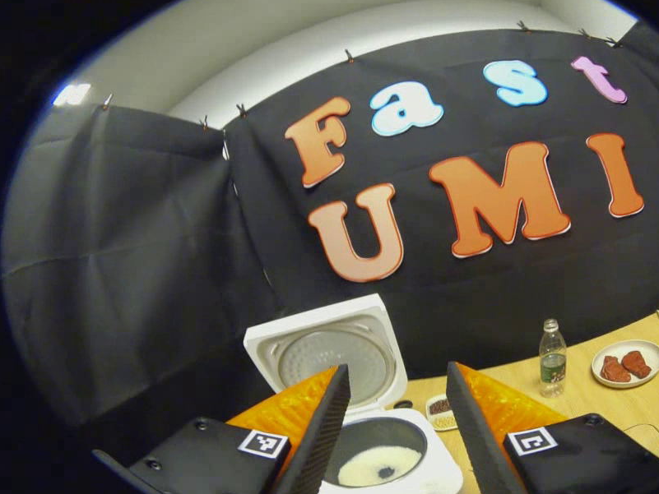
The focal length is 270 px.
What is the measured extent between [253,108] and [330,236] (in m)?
0.84

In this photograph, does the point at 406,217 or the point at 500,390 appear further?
the point at 406,217

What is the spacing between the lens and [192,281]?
0.75 meters

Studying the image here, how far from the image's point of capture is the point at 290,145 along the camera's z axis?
38.47 inches

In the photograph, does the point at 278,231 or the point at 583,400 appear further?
the point at 278,231

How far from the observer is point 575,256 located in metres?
0.48

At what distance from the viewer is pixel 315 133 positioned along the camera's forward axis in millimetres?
904

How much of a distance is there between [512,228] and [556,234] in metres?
0.13

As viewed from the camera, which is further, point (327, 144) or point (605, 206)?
point (327, 144)

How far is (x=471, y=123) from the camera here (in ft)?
1.98

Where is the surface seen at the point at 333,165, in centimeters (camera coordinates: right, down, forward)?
(0.3, -31.8, 87.2)

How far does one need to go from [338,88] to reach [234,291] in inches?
36.48

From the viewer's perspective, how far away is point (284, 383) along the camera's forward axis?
1.301 feet

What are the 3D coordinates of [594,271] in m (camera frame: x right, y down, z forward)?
(0.716, 0.066, 0.444)

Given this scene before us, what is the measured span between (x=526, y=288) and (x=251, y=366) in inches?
35.94

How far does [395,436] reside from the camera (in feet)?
1.14

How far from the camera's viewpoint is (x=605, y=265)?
42.2cm
